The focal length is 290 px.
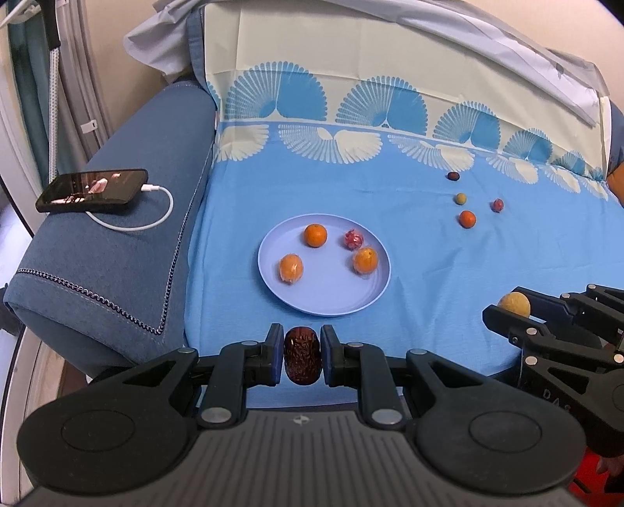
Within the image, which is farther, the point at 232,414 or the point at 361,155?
the point at 361,155

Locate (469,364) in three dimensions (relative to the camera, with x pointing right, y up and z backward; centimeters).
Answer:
(23.3, -14.6, -34.1)

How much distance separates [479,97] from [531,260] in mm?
539

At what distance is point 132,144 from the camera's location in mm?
393

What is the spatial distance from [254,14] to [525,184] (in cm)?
89.8

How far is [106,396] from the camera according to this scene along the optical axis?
57mm

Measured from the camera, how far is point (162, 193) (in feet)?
1.124

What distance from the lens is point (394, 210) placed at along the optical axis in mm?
552

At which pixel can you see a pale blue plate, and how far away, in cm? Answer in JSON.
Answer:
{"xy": [332, 296], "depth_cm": 41.1}

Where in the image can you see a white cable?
(171, 202)

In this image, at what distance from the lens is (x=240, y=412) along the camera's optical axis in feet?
0.204

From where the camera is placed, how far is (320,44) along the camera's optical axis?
0.582m

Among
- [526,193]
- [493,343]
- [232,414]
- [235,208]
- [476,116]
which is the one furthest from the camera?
[476,116]

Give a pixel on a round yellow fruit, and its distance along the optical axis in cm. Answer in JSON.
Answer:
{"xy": [515, 305], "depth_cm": 16.1}

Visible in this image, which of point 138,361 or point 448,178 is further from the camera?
point 448,178

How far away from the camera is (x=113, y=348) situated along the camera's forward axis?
228mm

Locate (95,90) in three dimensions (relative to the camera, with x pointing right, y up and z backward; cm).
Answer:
(-72.2, 58.7, -67.8)

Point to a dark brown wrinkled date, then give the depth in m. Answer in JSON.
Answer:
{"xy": [302, 356], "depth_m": 0.128}

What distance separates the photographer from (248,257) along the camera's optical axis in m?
0.452

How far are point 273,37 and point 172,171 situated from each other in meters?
0.457

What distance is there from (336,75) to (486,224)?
0.518 m

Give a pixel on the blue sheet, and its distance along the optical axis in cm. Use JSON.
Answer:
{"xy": [410, 187], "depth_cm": 60.5}

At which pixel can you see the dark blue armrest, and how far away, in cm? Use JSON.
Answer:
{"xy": [117, 273], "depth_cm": 26.0}
